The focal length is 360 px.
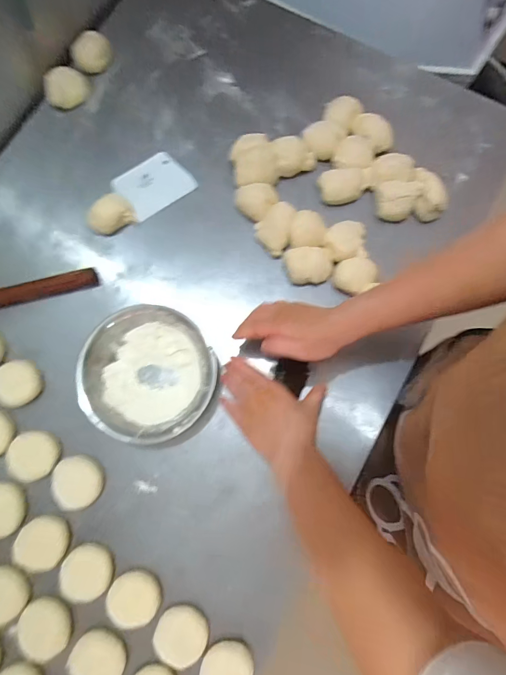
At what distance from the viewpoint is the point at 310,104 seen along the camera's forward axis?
647 millimetres

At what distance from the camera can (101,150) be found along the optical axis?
0.692 m

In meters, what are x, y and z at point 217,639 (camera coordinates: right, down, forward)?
(-0.048, 0.406, 0.490)

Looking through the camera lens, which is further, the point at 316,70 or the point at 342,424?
the point at 316,70

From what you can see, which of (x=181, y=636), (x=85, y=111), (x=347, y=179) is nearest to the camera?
(x=181, y=636)

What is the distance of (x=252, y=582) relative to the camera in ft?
1.690

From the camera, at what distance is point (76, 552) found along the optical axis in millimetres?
501

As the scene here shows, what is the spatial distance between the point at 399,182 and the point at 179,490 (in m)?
0.589

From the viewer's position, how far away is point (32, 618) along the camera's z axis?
1.608 ft

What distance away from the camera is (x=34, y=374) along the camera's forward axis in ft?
1.842

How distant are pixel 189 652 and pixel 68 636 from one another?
0.553ft

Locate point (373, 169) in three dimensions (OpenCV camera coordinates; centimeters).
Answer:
(19.8, -27.4, 59.6)

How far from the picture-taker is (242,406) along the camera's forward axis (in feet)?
1.583

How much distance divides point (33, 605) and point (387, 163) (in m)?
0.839

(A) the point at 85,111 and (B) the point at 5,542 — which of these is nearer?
(B) the point at 5,542

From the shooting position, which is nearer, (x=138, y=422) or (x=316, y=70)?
(x=138, y=422)

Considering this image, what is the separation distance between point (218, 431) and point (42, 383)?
285 millimetres

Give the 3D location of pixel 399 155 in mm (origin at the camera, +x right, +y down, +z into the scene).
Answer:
(241, -300, 598)

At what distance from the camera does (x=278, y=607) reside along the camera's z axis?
19.93 inches

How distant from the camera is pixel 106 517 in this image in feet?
1.711

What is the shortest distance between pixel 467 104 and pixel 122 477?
33.96 inches

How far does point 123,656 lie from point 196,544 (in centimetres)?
16.1

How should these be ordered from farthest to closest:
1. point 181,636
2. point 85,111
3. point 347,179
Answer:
point 85,111, point 347,179, point 181,636
